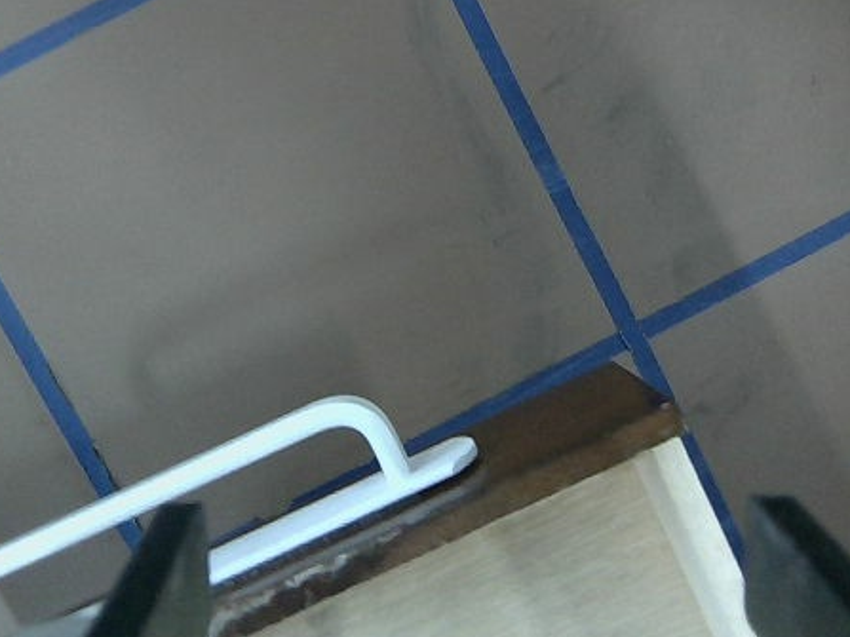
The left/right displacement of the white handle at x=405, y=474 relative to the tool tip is 1 centimetre to the left.
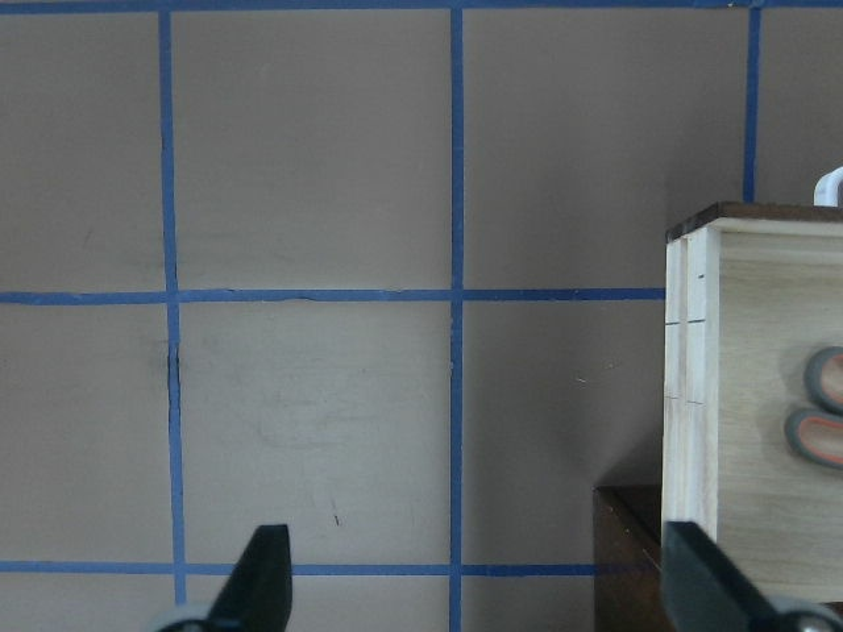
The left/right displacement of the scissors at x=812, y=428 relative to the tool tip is 24 centimetres to the right.
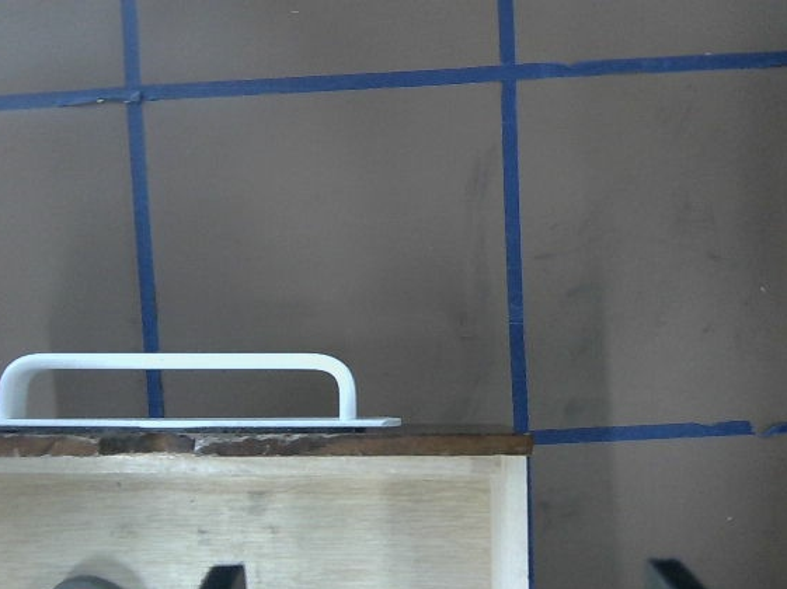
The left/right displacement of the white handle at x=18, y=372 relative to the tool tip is 19 centimetres to the left.
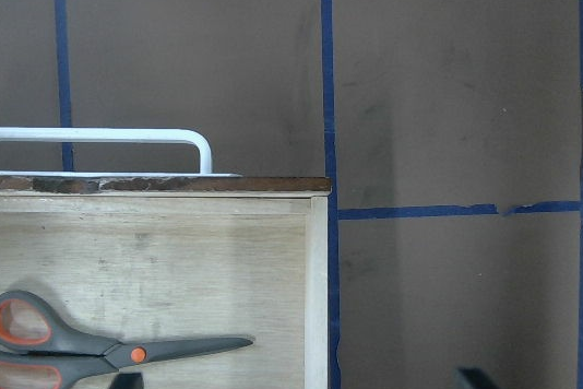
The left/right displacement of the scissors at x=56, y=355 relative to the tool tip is 16 centimetres to the left.
